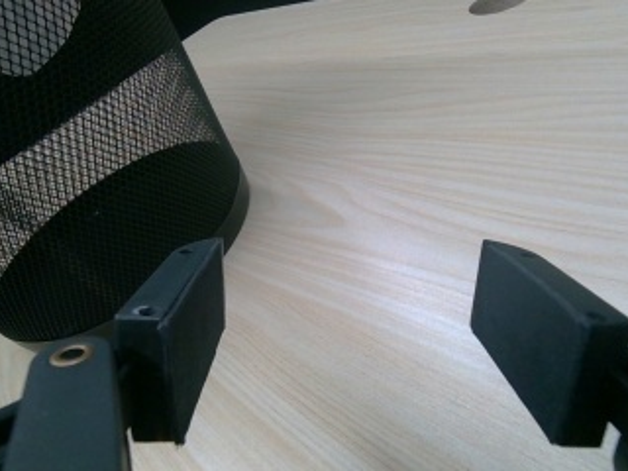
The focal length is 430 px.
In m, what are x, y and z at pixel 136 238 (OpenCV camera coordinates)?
(-0.089, 0.001, 0.213)

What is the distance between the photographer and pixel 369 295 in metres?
0.195

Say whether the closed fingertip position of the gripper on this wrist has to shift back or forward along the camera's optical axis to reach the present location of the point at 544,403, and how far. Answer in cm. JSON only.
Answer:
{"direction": "back", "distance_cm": 3.6}

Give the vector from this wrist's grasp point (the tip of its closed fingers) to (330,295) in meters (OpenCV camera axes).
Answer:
(0.001, 0.022, 0.090)

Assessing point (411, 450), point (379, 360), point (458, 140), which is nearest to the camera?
point (411, 450)

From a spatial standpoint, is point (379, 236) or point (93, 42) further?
point (379, 236)

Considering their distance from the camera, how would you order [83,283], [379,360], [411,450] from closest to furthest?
[411,450] → [379,360] → [83,283]

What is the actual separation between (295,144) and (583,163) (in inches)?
7.32

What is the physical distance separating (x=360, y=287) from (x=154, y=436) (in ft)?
0.452

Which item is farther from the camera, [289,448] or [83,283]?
[83,283]

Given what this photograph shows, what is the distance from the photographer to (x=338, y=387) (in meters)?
0.168

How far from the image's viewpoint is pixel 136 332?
0.067 meters

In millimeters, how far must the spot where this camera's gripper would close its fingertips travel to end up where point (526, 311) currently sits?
46

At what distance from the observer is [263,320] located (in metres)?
0.207

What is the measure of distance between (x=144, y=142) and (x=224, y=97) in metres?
0.264

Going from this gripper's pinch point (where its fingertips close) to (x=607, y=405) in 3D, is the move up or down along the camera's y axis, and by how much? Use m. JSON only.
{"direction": "down", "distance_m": 0.021}

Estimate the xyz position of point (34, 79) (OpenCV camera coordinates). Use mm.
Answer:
(-108, -60, 161)

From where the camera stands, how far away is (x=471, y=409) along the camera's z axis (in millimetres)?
145

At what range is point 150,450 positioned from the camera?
0.177m

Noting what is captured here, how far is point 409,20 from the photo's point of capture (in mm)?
407

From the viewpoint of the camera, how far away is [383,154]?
26.8cm

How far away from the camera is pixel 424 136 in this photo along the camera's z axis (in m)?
0.266

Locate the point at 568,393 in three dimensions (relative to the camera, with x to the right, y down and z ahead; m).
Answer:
(0.042, 0.026, 0.070)

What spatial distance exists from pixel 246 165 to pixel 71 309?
15.8cm

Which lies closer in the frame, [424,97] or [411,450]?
[411,450]

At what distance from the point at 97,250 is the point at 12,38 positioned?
9.4 centimetres

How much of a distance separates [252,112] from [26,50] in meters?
0.240
